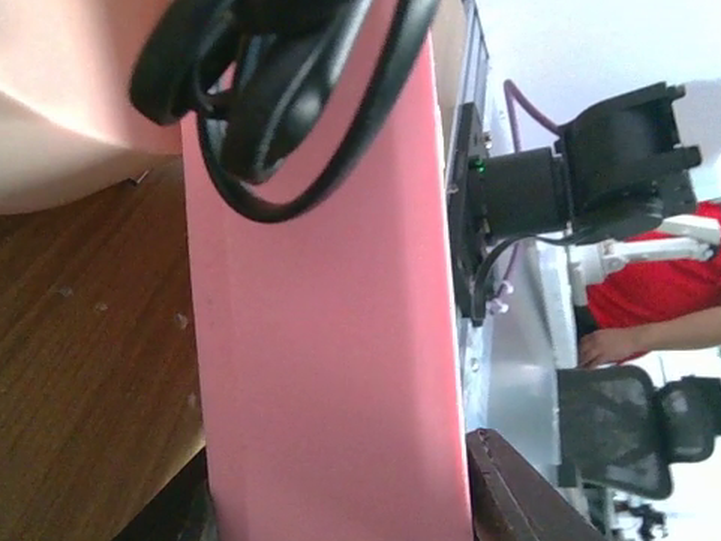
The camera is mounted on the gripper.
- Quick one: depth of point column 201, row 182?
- 6.7 centimeters
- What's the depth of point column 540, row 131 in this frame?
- 71.3 centimeters
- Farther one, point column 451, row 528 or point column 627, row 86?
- point column 627, row 86
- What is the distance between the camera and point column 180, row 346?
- 13.1 centimeters
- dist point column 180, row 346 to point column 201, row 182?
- 7.3 centimeters
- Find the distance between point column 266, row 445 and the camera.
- 6.7 centimeters
